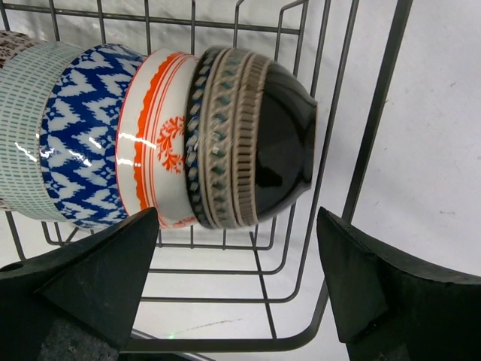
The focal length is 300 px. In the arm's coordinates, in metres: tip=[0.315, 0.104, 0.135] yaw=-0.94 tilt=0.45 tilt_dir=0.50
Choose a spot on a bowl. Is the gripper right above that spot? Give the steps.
Bowl: at (149, 150)
Where the gripper would land: (235, 213)
Error right in the image ≈ -0.040 m
Error up in the image ≈ 0.034 m
Image right, in the arm's axes = (cos(yaw), sin(yaw)) = (cos(-0.94), sin(-0.94)) = (0.590, -0.808)
Image up, in the arm's axes = (-sin(yaw), cos(yaw)) = (0.808, 0.590)
Move = error right × image right + error up × image up = -0.040 × (0.590, -0.808) + 0.034 × (0.808, 0.590) = (0.004, 0.052) m
Target = tip + move = (0.315, 0.104) + (0.004, 0.052) = (0.319, 0.156) m
Distance to move = √(0.004² + 0.052²) = 0.052 m
Lined up (within 0.02 m)? 0.052 ≥ 0.02, so no
